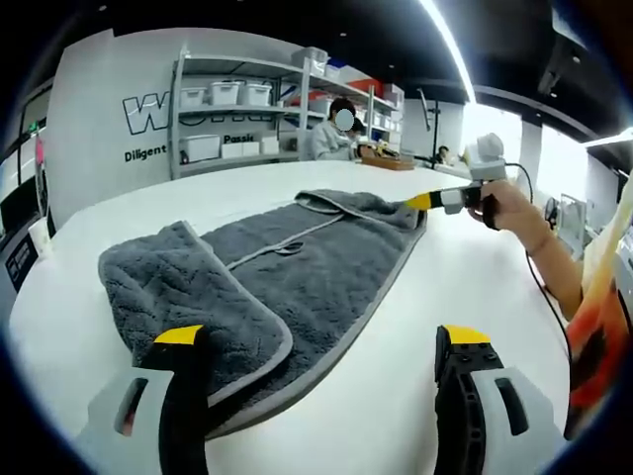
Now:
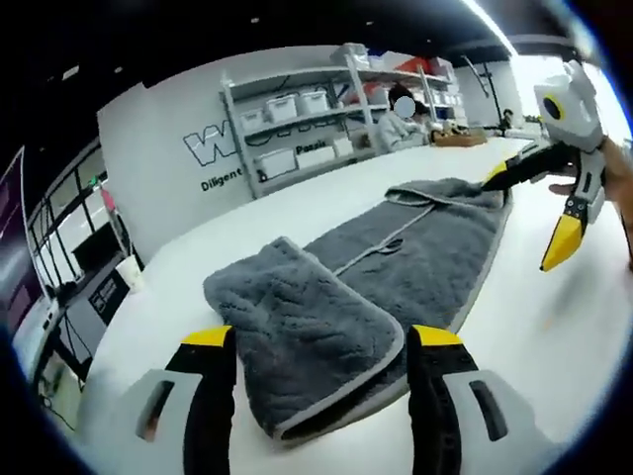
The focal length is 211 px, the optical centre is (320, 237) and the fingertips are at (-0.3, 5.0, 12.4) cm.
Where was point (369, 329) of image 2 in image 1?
[254, 328]
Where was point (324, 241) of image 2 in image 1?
[223, 233]
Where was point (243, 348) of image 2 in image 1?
[127, 333]
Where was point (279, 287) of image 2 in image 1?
[167, 271]
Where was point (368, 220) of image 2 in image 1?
[272, 218]
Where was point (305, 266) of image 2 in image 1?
[197, 254]
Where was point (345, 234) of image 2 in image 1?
[246, 228]
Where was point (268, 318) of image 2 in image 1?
[154, 303]
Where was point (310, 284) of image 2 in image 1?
[199, 273]
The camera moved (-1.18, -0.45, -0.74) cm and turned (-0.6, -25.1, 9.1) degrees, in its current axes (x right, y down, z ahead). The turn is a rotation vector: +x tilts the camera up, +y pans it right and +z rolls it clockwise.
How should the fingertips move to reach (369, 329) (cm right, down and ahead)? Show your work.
In image 1: (254, 328)
Lens distortion: small
With the camera's turn undone = (254, 328) rotated by (0.6, 25.1, -9.1) degrees = (363, 325)
Parallax in x = 363 - 369 = -6 px, too small to triangulate
Estimated depth ≈ 14.9 cm
Right of the camera ≈ 3.8 cm
Down from the camera ≈ 7.1 cm
From the fingertips = (right, down, depth) - fingertips = (3.8, 7.1, 14.9) - (-0.3, 5.0, 12.4) = (4.1, 2.1, 2.5) cm
Between the fingers? no
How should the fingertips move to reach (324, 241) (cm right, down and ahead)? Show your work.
In image 1: (223, 233)
Lens distortion: small
With the camera's turn undone = (223, 233) rotated by (0.6, 25.1, -9.1) degrees = (322, 238)
Parallax in y = 238 - 241 = -3 px, too small to triangulate
Estimated depth ≈ 31.5 cm
Right of the camera = (x - centre x) · depth / focal length = (324 - 320) · 31.5 / 211 = 0.6 cm
Down from the camera = (y - centre y) · depth / focal length = (241 - 237) · 31.5 / 211 = 0.6 cm
From the fingertips = (right, down, depth) - fingertips = (0.6, 0.6, 31.5) - (-0.3, 5.0, 12.4) = (0.9, -4.4, 19.1) cm
Between the fingers? no
